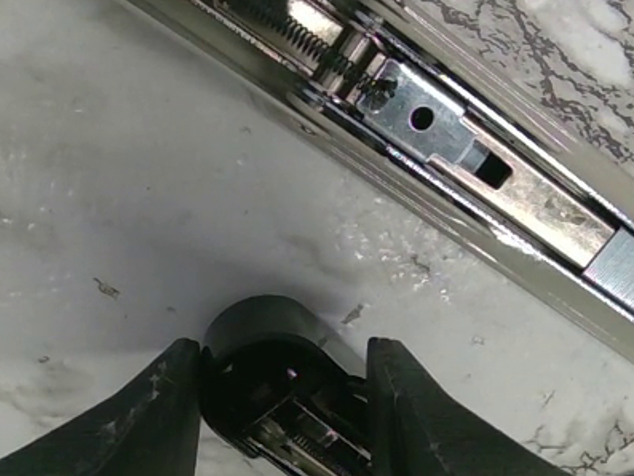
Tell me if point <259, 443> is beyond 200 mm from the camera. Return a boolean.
False
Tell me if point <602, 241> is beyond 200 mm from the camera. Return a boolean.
False
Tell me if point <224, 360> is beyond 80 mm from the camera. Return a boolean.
True
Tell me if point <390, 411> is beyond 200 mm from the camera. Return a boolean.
False
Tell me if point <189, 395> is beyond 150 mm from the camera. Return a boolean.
False
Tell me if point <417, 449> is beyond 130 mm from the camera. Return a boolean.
False
